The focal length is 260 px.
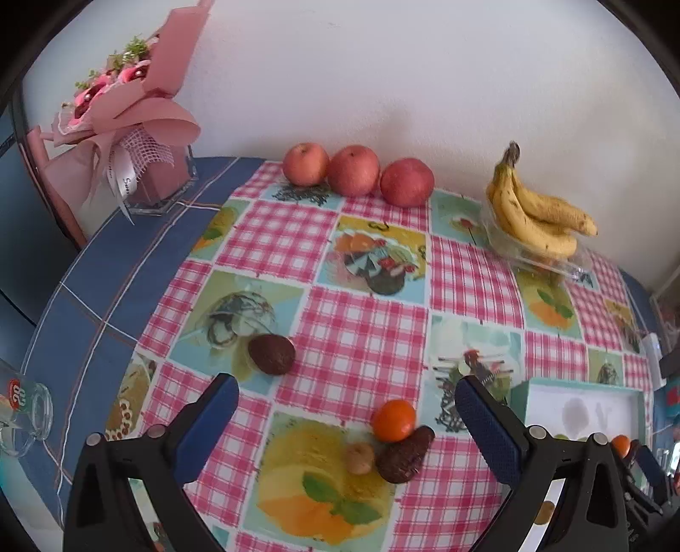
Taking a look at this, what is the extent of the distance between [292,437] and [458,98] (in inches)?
18.36

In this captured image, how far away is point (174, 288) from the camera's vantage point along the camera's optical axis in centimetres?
25.9

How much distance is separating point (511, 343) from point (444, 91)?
0.356 m

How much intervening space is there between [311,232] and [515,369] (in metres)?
0.282

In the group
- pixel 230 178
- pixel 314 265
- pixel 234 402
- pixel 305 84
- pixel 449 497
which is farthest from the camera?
pixel 230 178

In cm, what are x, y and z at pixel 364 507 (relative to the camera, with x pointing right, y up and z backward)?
(1.6, -16.7, -15.9)

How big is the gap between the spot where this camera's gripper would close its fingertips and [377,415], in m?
0.079

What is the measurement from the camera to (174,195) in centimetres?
34.7

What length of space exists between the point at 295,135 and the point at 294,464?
0.468m

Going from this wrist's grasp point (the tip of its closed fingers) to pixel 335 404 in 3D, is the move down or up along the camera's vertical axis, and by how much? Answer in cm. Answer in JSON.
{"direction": "down", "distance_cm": 5.5}

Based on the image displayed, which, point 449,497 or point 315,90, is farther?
point 315,90

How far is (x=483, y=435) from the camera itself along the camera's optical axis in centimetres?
7.6

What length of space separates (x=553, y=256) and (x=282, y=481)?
1.284 feet

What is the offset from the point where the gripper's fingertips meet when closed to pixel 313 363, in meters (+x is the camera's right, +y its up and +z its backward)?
(-0.028, -0.023, -0.096)

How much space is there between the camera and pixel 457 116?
295 millimetres

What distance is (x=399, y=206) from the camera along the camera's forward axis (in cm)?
35.0

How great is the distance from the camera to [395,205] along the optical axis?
350 mm

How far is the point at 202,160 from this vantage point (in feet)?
1.414

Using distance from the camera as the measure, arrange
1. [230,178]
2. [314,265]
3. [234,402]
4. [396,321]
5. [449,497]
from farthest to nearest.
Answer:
[230,178]
[314,265]
[396,321]
[449,497]
[234,402]

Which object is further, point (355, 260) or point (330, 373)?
point (355, 260)

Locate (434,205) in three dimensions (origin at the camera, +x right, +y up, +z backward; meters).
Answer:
(0.140, 0.146, -0.371)

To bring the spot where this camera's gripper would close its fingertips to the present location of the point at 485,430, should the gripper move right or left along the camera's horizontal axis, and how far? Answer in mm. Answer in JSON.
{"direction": "right", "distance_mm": 51}

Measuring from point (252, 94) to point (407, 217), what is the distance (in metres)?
0.346

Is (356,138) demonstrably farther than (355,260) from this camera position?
Yes

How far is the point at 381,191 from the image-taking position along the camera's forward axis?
354 mm

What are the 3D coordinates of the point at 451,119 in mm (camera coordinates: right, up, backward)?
(163, 272, -303)

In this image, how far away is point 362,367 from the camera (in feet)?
0.745
